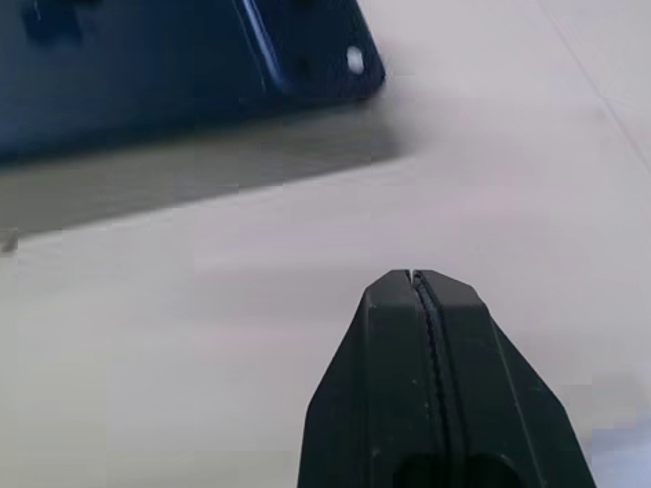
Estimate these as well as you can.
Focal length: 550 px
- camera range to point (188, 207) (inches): 7
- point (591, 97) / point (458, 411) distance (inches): 10
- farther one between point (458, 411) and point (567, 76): point (567, 76)
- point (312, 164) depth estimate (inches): 8
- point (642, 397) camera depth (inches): 7
